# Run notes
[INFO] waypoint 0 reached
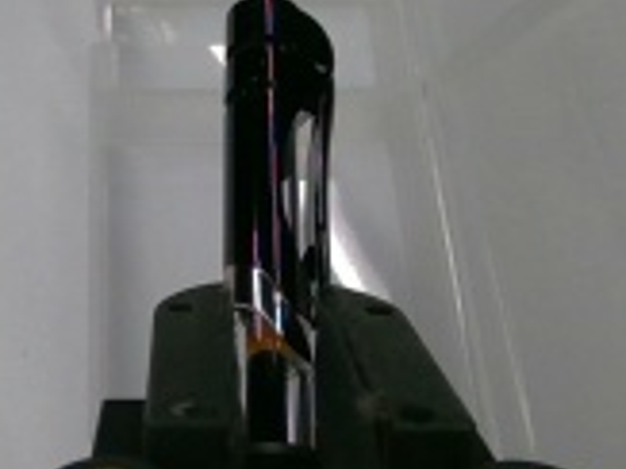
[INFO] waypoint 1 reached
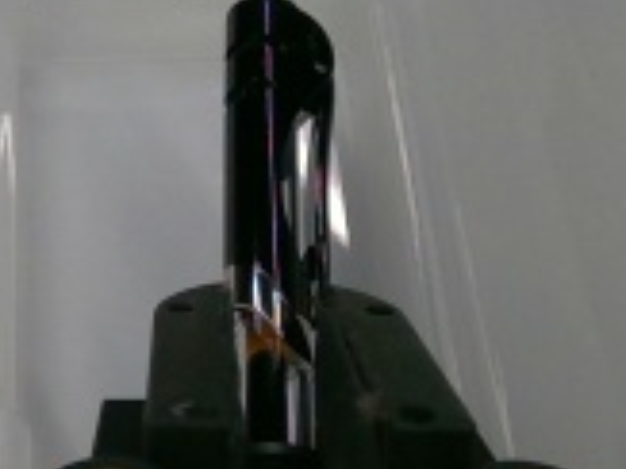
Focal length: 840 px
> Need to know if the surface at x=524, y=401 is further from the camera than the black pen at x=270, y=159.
yes
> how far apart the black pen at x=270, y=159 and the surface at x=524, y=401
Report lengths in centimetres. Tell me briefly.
Straight line: 7.8 cm.
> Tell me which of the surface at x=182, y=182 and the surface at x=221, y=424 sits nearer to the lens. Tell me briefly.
The nearer one is the surface at x=221, y=424.
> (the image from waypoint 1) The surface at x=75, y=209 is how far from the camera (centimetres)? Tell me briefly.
The surface at x=75, y=209 sits about 15.3 cm away.
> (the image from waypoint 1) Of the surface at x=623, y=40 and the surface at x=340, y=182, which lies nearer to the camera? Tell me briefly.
The surface at x=340, y=182 is nearer the lens.
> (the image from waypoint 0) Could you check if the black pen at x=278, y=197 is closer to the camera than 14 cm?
yes
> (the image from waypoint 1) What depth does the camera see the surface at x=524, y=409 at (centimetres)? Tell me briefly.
Maybe 15.3 cm.
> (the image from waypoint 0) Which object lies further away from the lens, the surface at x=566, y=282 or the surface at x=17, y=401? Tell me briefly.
I'd go with the surface at x=566, y=282.
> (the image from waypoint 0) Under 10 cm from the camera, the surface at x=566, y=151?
no
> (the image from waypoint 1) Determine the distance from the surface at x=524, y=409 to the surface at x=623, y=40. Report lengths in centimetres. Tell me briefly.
Around 8.5 cm.
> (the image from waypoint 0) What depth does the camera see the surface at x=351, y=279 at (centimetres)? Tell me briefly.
I'd say 18.4 cm.
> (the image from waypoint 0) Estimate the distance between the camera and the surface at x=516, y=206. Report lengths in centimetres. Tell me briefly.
Around 19.8 cm.
